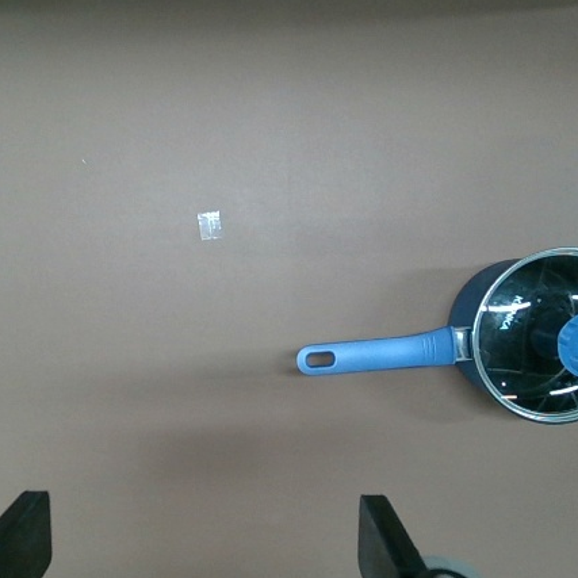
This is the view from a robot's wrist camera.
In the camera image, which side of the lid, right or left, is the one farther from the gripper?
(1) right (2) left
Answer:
(1)
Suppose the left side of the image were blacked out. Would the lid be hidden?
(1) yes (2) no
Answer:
(2)
